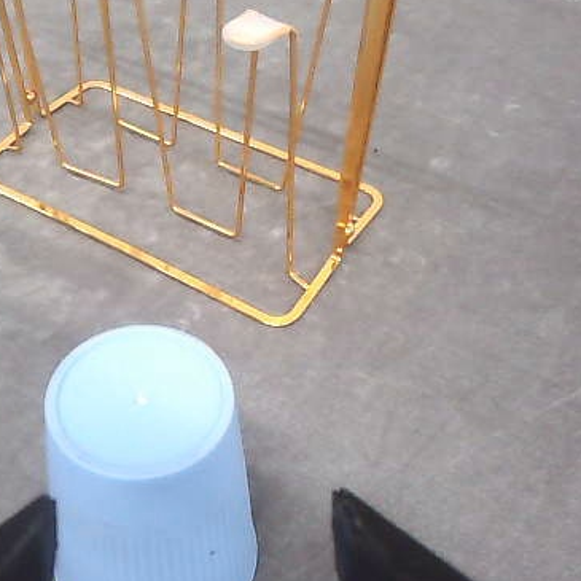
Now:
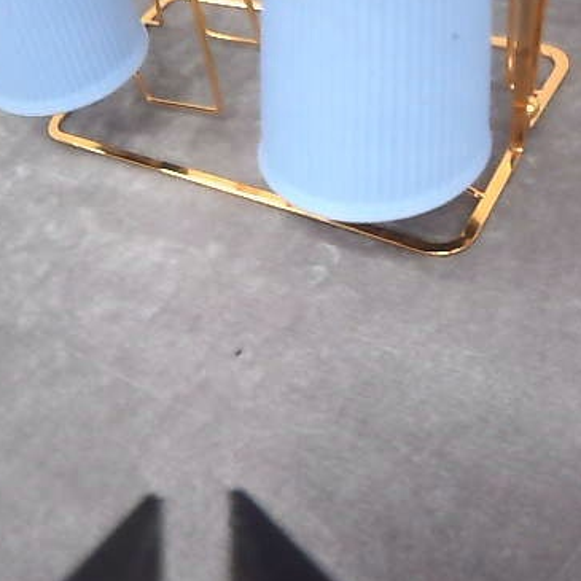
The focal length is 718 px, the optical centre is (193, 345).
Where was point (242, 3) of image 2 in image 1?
[151, 103]
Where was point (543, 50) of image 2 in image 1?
[364, 187]
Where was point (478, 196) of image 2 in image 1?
[305, 287]
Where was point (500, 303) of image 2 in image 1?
[309, 366]
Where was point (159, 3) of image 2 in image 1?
[82, 87]
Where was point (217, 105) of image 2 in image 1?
[120, 181]
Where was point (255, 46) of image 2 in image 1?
[156, 141]
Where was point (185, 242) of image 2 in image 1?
[79, 285]
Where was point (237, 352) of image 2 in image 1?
hidden
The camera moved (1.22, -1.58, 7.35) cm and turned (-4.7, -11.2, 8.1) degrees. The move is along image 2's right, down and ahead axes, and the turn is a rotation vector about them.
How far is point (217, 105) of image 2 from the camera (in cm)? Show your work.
In image 1: (120, 181)
Lens distortion: small
Corrected for the turn = (120, 181) rotated by (4.7, 11.2, -8.1) degrees = (233, 121)
Parallax in x = 233 - 217 = 16 px
Pixels from centre = 233 - 193 = 40 px
Depth = (focal length * move right - pixels from centre * move ahead) / parallax = (718 * 1.22 - 40 * 7.35) / 16 = (875.96 - 294) / 16 = 581.96 / 16 = 36.4 cm
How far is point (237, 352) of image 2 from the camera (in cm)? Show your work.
In image 1: hidden, so can't triangulate
Depth: about 28.1 cm
